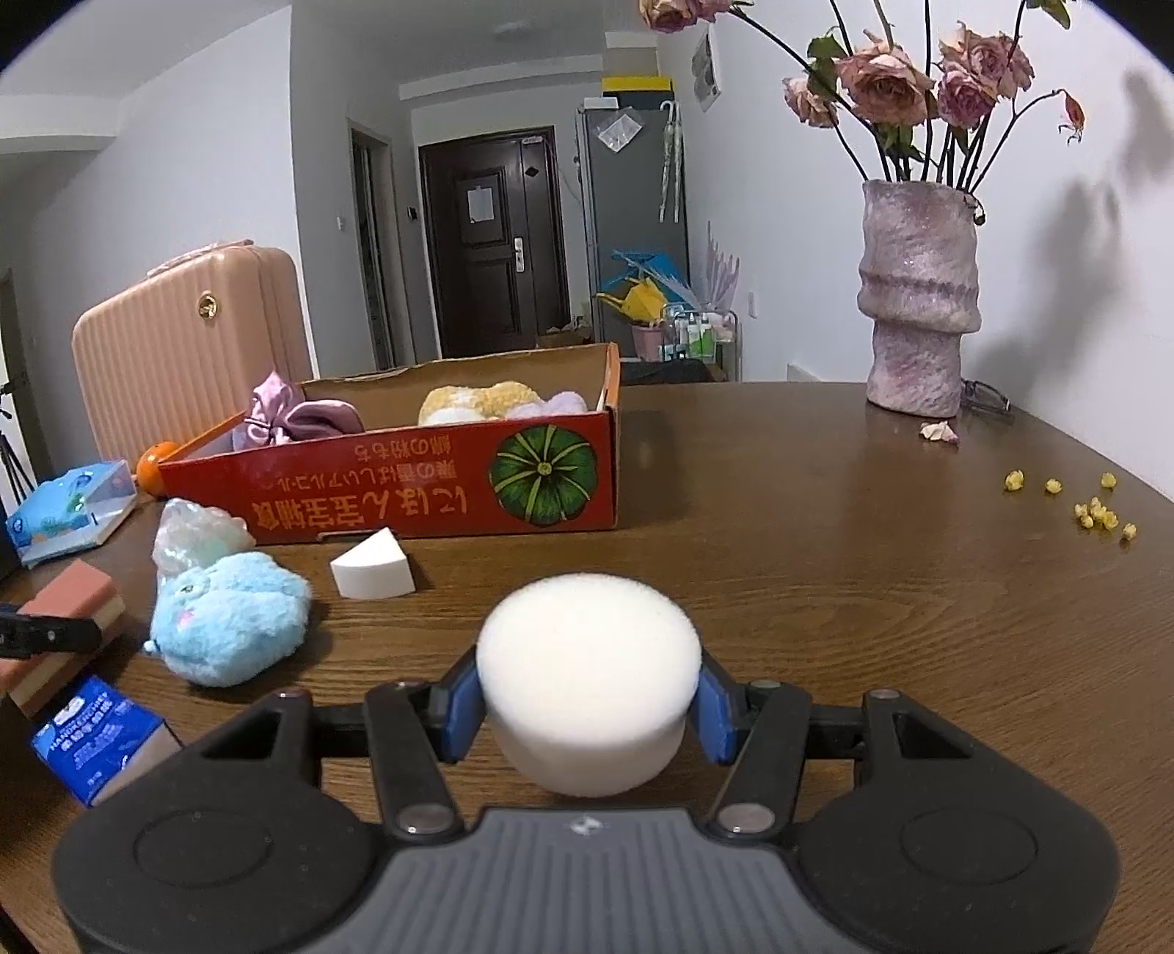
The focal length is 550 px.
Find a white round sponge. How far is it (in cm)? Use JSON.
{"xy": [588, 664], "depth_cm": 11.5}
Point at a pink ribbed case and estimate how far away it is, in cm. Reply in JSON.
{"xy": [173, 356], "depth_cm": 44.9}
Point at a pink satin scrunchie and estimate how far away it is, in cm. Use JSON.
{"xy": [283, 415], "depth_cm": 34.5}
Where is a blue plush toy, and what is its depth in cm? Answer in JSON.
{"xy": [226, 621], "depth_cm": 19.7}
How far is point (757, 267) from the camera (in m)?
1.612
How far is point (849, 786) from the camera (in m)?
0.147
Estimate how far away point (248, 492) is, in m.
0.309
